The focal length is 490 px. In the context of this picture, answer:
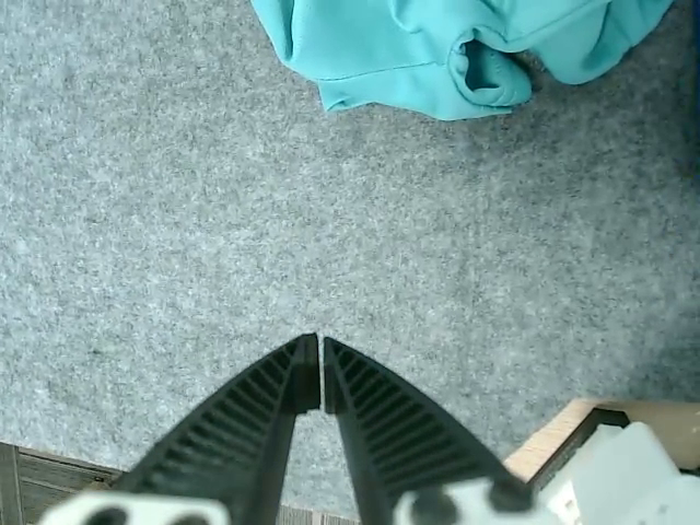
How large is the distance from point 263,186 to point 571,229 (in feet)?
0.49

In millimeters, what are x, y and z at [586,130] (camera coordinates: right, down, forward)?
(101, -57, 210)

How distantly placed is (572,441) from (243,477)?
200mm

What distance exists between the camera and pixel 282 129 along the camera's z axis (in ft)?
0.81

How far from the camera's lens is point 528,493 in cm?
7.8

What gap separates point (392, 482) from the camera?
8.2 centimetres

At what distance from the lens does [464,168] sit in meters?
0.23

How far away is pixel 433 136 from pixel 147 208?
0.524 ft

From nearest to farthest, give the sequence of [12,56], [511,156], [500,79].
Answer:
[500,79], [511,156], [12,56]

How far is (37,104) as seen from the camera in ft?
0.92

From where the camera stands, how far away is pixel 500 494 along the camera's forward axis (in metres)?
0.08

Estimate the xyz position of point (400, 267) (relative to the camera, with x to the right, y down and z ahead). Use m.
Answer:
(0.026, 0.002, 0.242)

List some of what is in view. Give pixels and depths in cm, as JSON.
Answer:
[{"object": "teal shirt", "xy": [438, 50], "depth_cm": 18.4}]

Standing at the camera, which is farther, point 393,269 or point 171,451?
point 393,269

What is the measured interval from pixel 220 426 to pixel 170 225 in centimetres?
19.8

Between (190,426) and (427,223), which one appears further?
(427,223)

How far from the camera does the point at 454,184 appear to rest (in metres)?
0.23

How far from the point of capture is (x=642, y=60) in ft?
0.66
